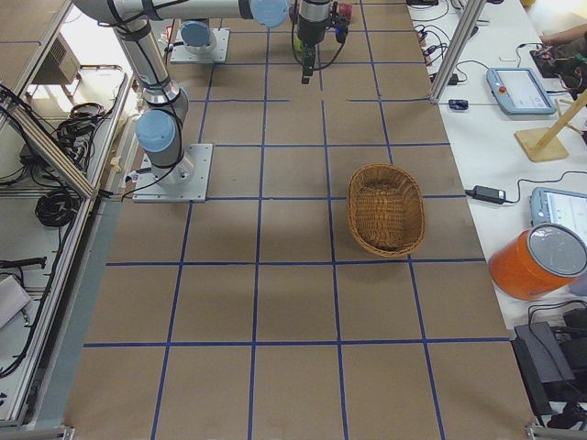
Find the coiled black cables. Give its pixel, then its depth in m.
(56, 208), 1.985 m
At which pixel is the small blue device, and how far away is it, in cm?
(454, 104), 149.1 cm
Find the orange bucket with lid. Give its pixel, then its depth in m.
(537, 261), 0.922 m
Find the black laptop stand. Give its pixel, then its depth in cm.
(552, 360), 90.1 cm
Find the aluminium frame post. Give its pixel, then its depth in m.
(470, 19), 1.099 m
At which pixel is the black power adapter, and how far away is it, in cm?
(480, 193), 125.6 cm
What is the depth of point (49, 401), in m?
1.584
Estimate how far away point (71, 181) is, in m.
1.856
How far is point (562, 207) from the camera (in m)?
1.206
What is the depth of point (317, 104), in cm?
141.3
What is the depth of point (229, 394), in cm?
88.8
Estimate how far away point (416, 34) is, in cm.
170.2
